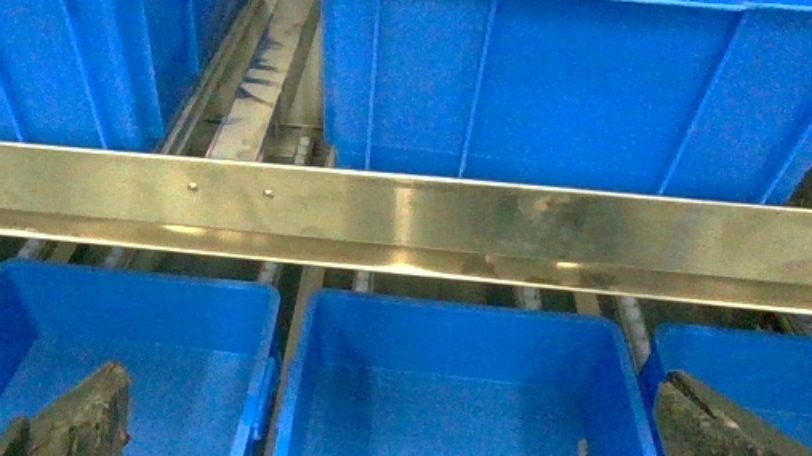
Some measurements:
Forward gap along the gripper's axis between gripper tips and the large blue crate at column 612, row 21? About 300 mm.
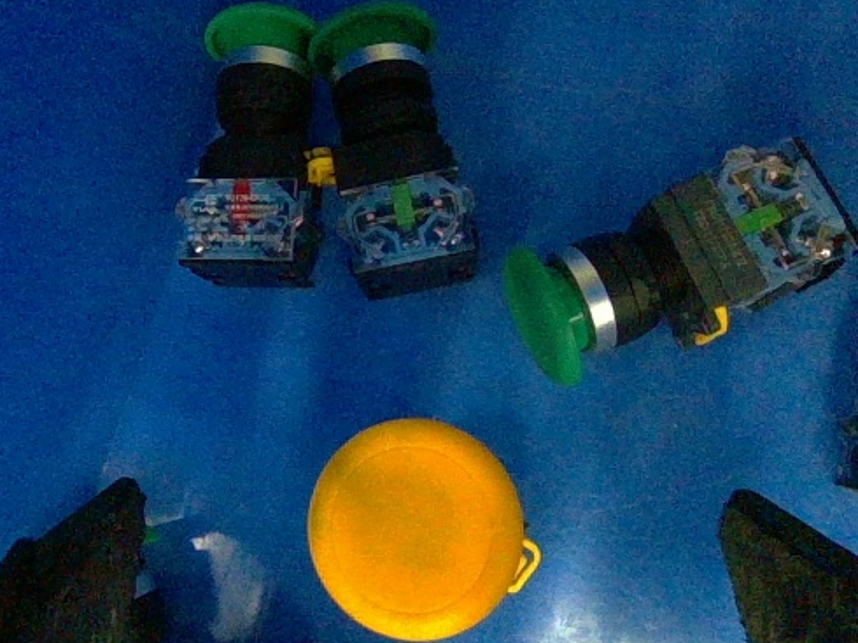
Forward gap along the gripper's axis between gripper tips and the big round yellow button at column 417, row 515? About 13 mm.
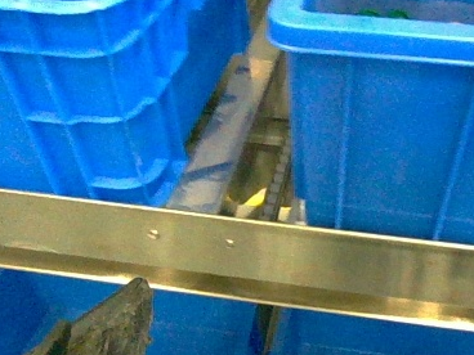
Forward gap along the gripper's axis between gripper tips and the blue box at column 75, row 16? About 213 mm.
